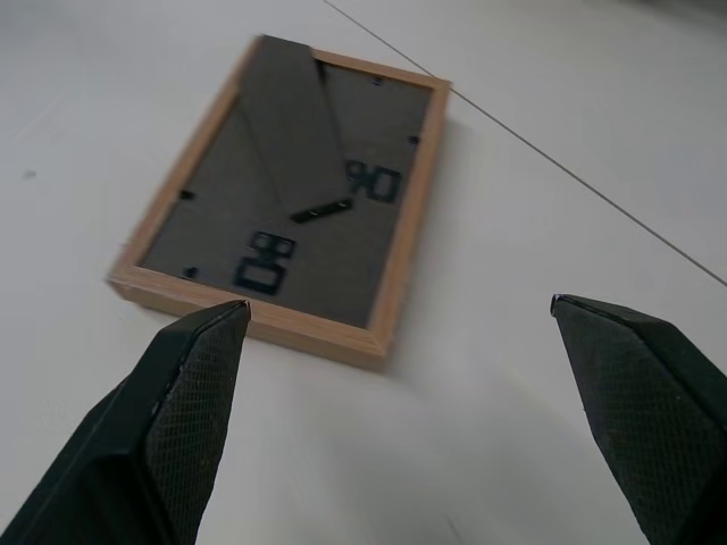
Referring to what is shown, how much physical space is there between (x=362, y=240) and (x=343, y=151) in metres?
0.05

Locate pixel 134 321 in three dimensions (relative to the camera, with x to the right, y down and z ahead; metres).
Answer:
(-0.095, 0.022, 0.190)

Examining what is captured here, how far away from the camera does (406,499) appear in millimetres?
159

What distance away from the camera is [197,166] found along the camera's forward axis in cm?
20.1

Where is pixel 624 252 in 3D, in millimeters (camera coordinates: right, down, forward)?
(132, -9, 220)

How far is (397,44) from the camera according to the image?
0.28m

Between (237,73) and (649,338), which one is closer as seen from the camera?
(649,338)

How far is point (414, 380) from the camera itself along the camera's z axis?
18.1 cm

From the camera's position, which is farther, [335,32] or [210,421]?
[335,32]

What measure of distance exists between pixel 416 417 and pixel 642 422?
111mm

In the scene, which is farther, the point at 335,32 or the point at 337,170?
the point at 335,32

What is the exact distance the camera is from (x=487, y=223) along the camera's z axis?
22.3cm

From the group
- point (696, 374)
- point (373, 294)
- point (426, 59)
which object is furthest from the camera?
point (426, 59)

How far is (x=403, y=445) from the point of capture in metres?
0.17

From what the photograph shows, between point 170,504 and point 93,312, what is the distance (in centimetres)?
15.6

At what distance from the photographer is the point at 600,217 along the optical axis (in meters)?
0.23

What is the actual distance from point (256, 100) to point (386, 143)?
0.07 m

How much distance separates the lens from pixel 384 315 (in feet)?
0.57

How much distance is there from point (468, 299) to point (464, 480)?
0.07m

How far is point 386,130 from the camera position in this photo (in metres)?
0.22

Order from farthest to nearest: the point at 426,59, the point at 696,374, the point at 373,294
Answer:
1. the point at 426,59
2. the point at 373,294
3. the point at 696,374

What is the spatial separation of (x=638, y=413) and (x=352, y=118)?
0.609 ft

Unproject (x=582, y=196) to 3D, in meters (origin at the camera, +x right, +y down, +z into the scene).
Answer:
(0.118, -0.039, 0.235)
